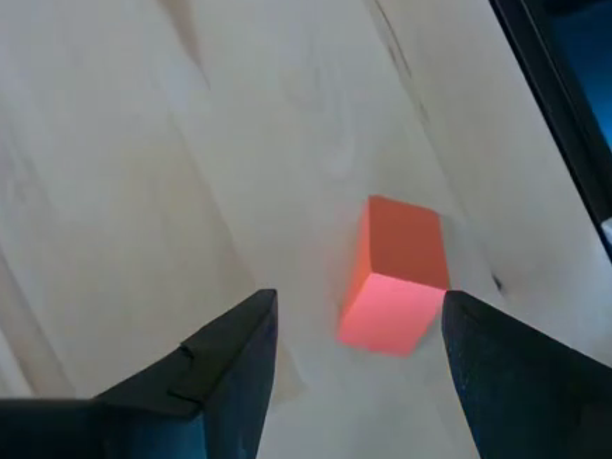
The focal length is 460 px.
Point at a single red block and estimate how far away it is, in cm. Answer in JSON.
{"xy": [393, 275], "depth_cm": 15.3}
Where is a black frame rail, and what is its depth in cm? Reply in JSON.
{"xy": [576, 162], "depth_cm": 19.4}
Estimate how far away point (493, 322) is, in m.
0.09
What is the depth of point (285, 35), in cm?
18.1
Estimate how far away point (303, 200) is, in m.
0.18
